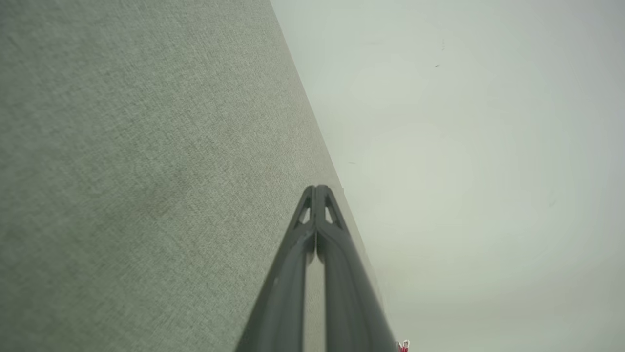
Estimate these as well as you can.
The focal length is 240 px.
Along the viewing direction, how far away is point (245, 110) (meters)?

0.249 metres

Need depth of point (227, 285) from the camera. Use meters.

0.181 metres

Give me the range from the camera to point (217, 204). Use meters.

0.186 metres

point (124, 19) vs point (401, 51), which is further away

Point (401, 51)

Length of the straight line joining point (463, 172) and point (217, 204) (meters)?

0.644 metres

